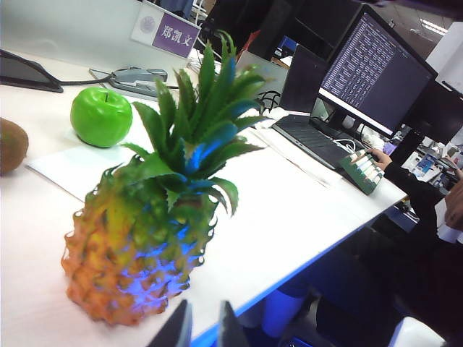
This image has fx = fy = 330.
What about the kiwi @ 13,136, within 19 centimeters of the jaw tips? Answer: no
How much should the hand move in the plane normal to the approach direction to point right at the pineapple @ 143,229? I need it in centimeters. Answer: left: 5.3 centimeters and down: 5.5 centimeters
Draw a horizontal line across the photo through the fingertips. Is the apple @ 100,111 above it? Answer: yes
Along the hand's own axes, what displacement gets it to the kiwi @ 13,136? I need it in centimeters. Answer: left: 21.0 centimeters, down: 4.4 centimeters and forward: 23.0 centimeters
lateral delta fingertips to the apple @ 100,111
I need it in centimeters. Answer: left: 17.2 centimeters
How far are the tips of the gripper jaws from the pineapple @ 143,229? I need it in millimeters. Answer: around 129 millimeters
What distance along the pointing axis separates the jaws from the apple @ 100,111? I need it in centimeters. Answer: around 34.5 centimeters
